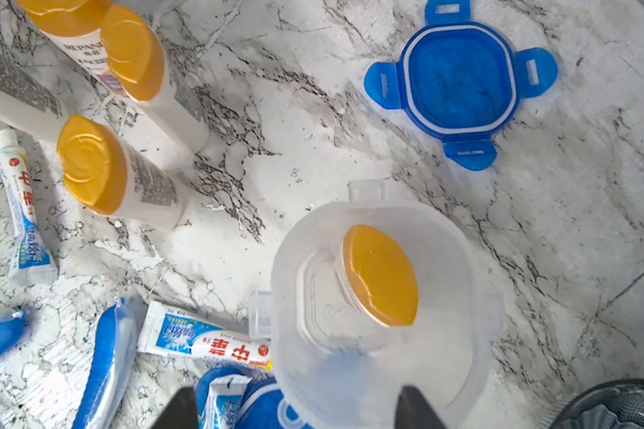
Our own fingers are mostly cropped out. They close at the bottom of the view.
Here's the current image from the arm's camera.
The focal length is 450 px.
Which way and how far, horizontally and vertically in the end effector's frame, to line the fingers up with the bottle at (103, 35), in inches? 3.7in to the left and 1.7in up
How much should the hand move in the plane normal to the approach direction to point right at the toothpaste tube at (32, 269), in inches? 6.9in to the left and 4.0in down
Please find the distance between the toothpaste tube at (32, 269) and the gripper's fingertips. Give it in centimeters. 26.3cm
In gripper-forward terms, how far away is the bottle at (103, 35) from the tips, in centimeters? 15.0cm
